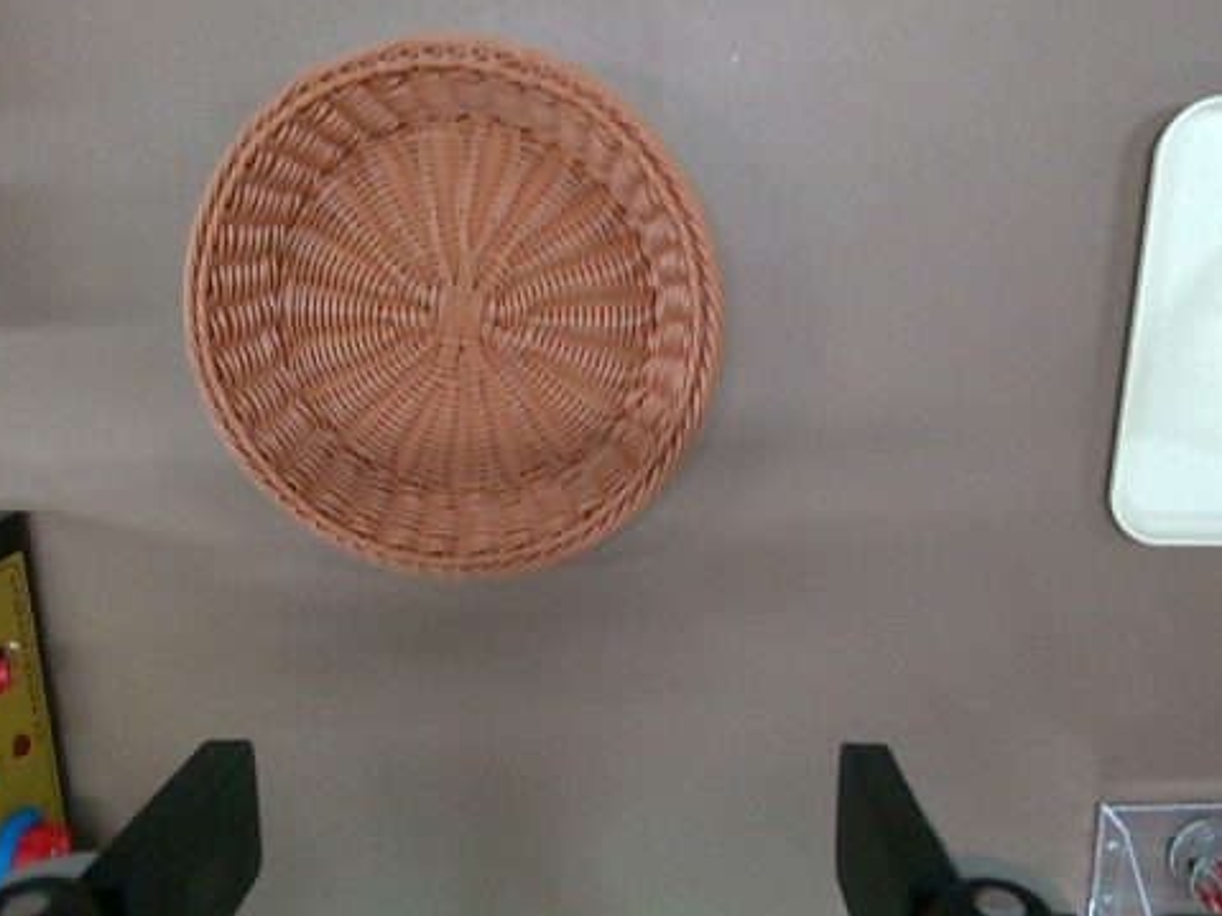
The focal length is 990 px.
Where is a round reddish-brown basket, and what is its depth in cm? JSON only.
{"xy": [455, 269], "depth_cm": 57.0}
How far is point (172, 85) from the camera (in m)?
0.560
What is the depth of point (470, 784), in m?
0.660
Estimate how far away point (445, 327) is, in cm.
57.9
